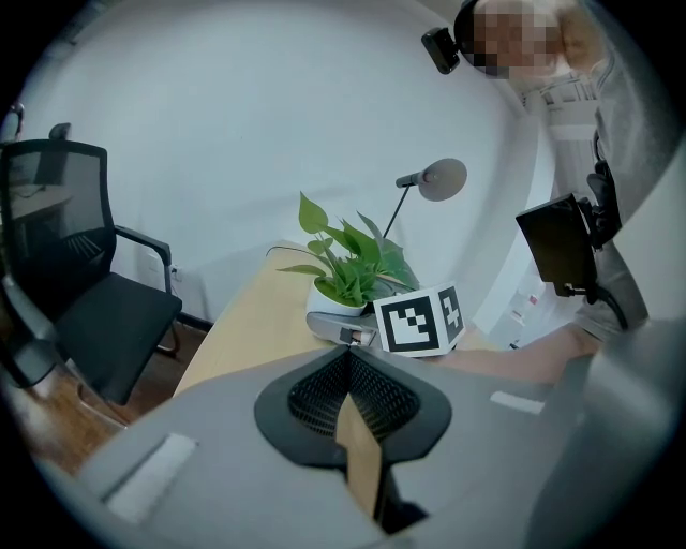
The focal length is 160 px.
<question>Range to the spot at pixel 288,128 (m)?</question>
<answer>The spot at pixel 288,128 sits about 0.558 meters away.</answer>
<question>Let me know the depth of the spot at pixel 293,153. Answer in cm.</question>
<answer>Depth: 61.0 centimeters.</answer>
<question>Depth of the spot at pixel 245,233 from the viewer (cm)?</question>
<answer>Looks like 69.6 centimeters.</answer>
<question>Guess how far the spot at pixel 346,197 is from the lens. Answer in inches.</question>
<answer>Maybe 29.1 inches.</answer>
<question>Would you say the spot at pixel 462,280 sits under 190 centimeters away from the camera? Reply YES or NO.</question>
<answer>YES.</answer>
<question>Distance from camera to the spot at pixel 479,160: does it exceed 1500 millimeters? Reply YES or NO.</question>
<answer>NO.</answer>
